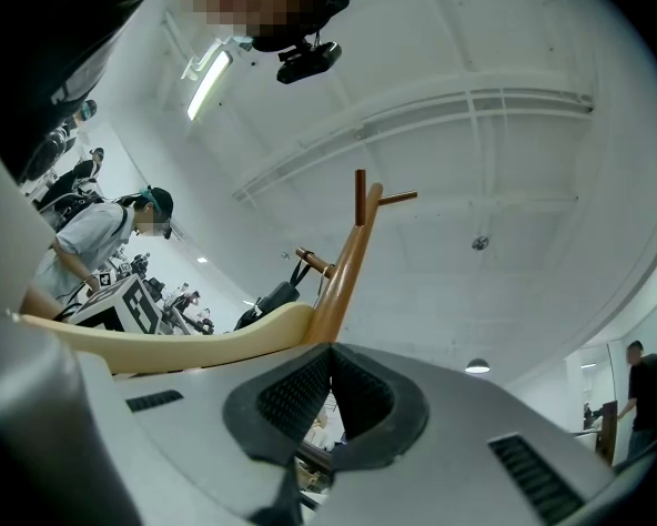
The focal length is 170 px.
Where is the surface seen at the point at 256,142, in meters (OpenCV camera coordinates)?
(-1.157, -1.920, 2.206)

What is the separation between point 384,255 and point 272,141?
2.746 meters

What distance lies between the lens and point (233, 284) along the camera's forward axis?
4088 millimetres

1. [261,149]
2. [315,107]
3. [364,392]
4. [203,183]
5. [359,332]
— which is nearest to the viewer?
[364,392]

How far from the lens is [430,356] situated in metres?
4.531

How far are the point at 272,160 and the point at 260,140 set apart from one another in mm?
378

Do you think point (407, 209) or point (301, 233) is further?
point (301, 233)

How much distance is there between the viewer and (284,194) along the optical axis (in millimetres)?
2930

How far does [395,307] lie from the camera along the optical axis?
12.931 ft

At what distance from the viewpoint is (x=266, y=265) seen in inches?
164.18

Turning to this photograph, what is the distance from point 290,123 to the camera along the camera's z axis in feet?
6.023

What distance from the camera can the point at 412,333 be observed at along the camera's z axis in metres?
4.313

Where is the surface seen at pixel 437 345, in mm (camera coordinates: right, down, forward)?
(3224, 2484, 4179)

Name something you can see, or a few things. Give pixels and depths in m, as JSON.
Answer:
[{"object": "pole", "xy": [345, 263], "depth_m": 0.217}]

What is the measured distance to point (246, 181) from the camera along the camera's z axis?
2.892 meters

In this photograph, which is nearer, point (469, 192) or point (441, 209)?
point (469, 192)

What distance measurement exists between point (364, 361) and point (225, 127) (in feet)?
11.725

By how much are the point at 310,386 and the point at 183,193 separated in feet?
14.025
